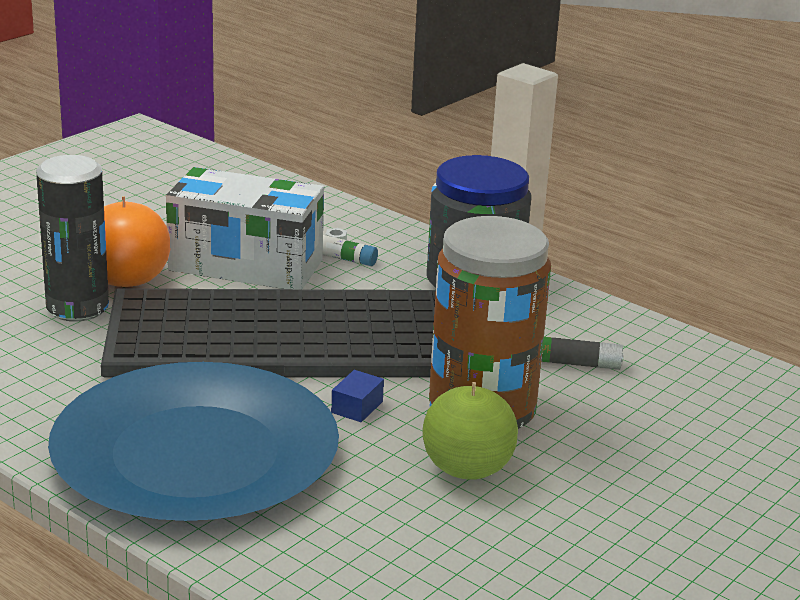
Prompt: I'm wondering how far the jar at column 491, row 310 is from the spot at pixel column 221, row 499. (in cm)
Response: 24 cm.

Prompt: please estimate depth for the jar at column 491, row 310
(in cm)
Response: 110 cm.

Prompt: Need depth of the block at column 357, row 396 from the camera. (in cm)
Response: 116 cm.

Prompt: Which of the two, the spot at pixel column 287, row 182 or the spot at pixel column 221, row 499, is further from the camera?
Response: The spot at pixel column 287, row 182.

